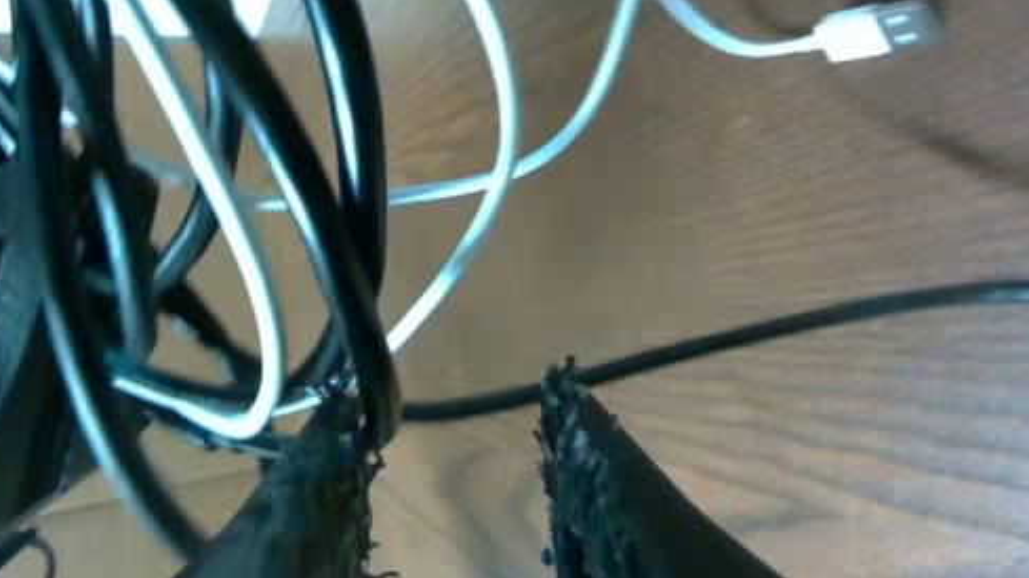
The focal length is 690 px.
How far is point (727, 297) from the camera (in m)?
0.239
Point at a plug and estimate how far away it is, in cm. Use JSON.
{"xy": [882, 28], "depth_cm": 18.3}
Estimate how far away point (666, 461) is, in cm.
27.4
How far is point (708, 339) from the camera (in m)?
0.249
